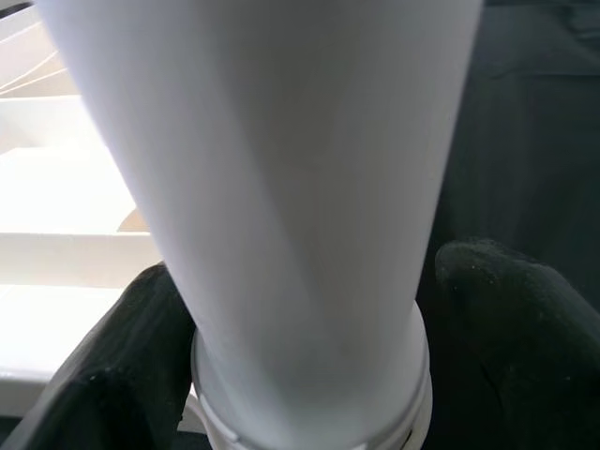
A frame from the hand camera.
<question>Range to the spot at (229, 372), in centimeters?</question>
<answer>roughly 6 cm</answer>
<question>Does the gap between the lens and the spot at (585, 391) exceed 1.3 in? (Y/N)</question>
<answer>Y</answer>
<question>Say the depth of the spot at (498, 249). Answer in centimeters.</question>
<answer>roughly 8 cm</answer>
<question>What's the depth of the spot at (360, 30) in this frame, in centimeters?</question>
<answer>roughly 4 cm</answer>
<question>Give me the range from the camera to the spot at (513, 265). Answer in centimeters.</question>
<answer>roughly 7 cm</answer>
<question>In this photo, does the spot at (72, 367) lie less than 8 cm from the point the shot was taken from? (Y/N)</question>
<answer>Y</answer>
